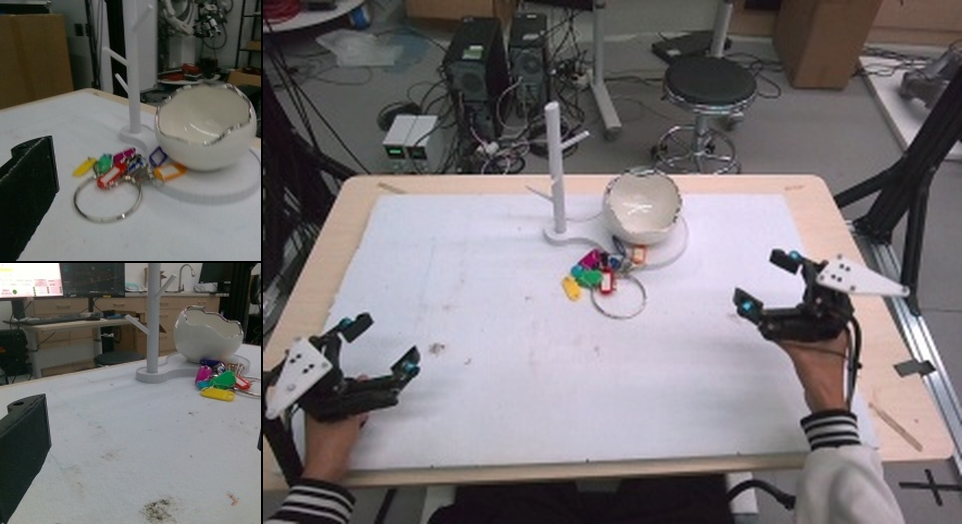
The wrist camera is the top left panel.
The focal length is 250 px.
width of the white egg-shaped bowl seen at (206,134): 13cm
